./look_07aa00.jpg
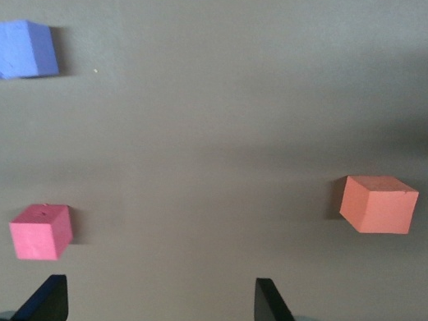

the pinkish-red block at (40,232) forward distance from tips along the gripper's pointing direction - 27cm.
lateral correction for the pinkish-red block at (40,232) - Left.
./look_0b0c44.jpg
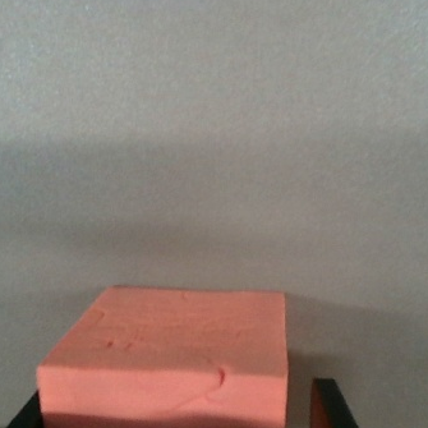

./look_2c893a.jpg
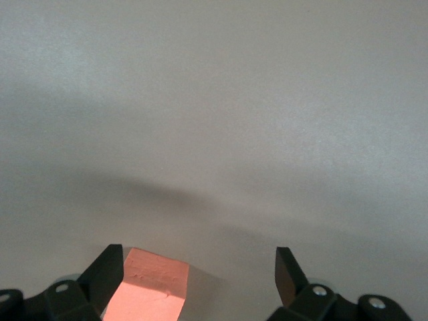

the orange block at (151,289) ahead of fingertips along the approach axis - 5cm.
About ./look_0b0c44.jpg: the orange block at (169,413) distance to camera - 12cm.
